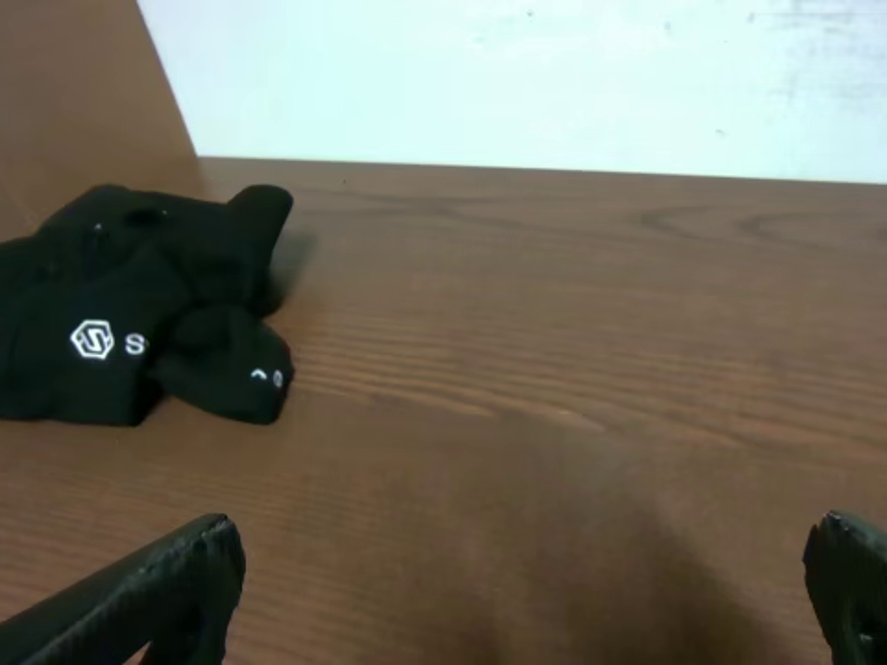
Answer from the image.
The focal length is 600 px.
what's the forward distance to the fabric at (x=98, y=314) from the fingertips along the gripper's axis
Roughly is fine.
0.23 m

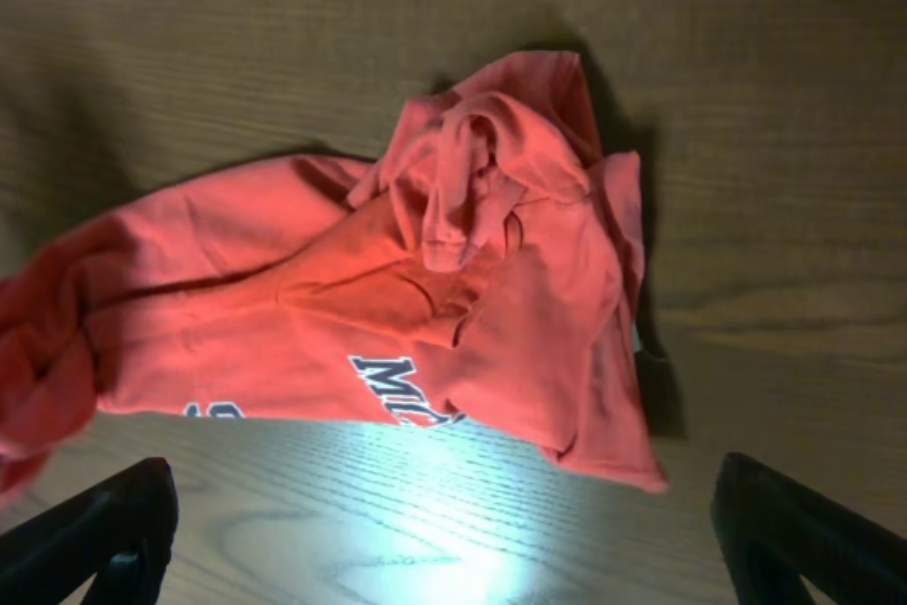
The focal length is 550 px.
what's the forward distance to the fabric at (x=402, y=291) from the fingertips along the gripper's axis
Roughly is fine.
0.23 m

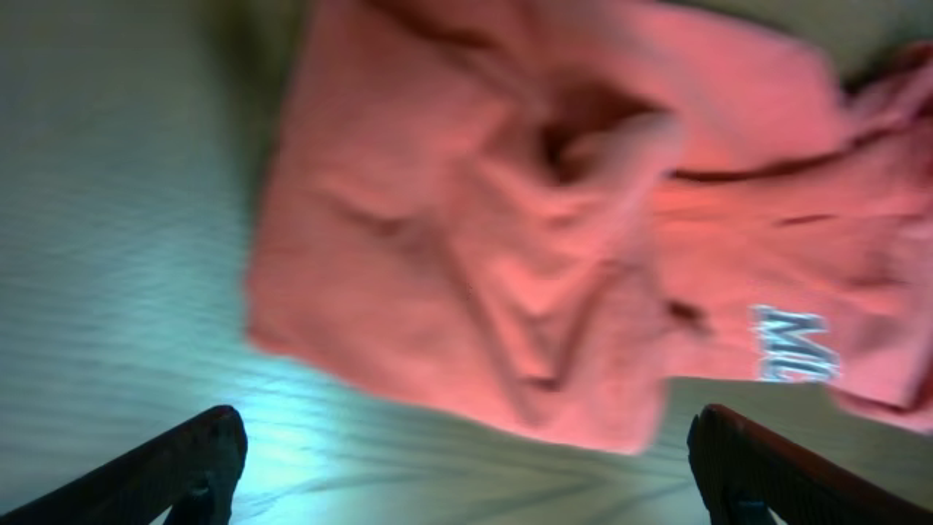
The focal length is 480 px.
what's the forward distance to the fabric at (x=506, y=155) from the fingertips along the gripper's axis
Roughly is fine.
0.11 m

